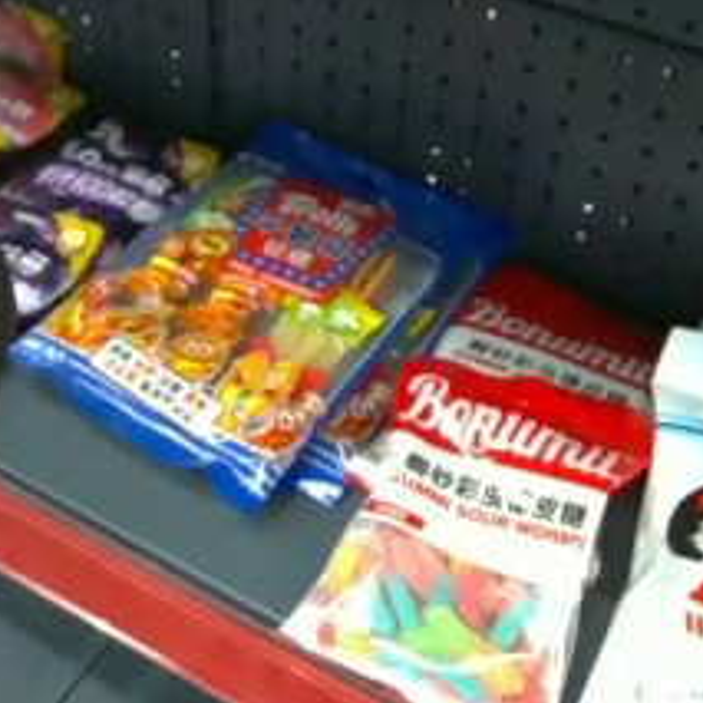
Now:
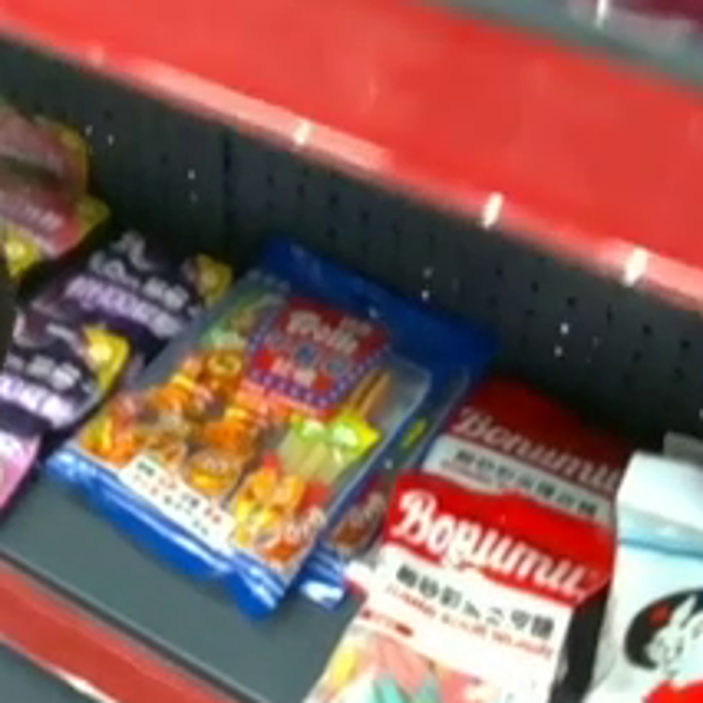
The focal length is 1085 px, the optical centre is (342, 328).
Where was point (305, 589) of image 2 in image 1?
[300, 485]
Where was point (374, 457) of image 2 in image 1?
[378, 343]
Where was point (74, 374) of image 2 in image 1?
[43, 261]
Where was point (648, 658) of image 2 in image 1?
[695, 548]
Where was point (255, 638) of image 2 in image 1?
[244, 534]
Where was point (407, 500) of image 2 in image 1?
[416, 383]
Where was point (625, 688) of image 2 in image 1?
[669, 582]
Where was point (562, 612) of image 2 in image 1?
[596, 497]
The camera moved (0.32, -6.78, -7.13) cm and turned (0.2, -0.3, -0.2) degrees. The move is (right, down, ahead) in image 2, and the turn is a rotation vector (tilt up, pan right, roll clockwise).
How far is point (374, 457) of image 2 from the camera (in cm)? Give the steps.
Same point in image 1: (378, 343)
Lens distortion: small
Without the rotation = (378, 343) rotated by (-0.2, 0.3, 0.2) degrees = (384, 347)
Disparity in y = 347 - 457 = -110 px
Pixels from centre = 347 - 328 = 19 px
Depth = (focal length * move down - pixels from centre * move ahead) / disparity = (1085 * (-6.78) - 19 * (-7.13)) / (-110) = (-7356.3 - (-135.47)) / (-110) = -7220.83 / (-110) = 65.6 cm
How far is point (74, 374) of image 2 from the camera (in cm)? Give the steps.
Same point in image 1: (43, 261)
Lens distortion: small
Without the rotation = (43, 261) rotated by (-0.2, 0.3, 0.2) degrees = (49, 264)
Disparity in y = 264 - 374 = -110 px
Pixels from centre = 264 - 328 = -64 px
Depth = (focal length * move down - pixels from centre * move ahead) / disparity = (1085 * (-6.78) - (-64) * (-7.13)) / (-110) = (-7356.3 - 456.32) / (-110) = -7812.62 / (-110) = 71.0 cm
